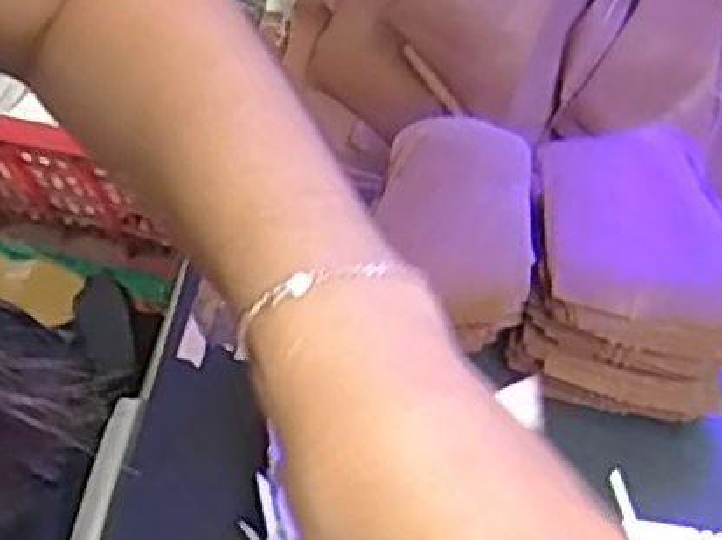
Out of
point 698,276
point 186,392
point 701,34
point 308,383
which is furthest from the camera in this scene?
point 701,34

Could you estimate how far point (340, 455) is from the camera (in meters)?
0.227

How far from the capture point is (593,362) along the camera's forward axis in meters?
0.368

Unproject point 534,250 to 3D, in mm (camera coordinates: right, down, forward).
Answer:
(60, -7, 363)

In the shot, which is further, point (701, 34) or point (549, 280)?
point (701, 34)

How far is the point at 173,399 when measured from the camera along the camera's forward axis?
403mm

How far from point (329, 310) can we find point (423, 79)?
0.727ft

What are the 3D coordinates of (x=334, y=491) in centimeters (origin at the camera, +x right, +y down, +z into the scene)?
(-0.6, 4.7, 22.7)

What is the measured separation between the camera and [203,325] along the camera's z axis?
417 millimetres

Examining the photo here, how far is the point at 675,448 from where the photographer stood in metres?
0.380

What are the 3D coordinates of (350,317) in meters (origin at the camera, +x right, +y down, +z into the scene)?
(-0.002, 0.011, 0.249)

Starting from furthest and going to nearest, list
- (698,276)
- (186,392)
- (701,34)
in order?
(701,34), (186,392), (698,276)

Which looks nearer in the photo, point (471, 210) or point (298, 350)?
point (298, 350)

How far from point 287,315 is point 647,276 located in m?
0.154

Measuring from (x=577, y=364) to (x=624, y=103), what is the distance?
12.8cm

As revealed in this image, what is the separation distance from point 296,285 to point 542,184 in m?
0.155

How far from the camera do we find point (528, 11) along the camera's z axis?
431 millimetres

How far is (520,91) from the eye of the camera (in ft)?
1.450

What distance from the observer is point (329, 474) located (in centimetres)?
22.8

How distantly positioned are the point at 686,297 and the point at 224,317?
177 mm

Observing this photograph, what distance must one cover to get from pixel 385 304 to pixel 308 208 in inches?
1.40

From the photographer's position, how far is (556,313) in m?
0.355

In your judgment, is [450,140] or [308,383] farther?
[450,140]
